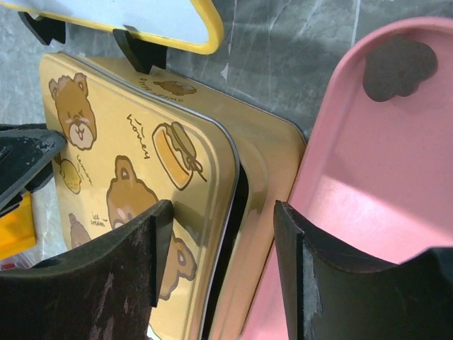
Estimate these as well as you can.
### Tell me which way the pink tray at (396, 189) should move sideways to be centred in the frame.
left

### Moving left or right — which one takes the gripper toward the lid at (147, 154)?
left

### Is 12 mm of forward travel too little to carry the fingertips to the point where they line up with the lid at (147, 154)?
yes

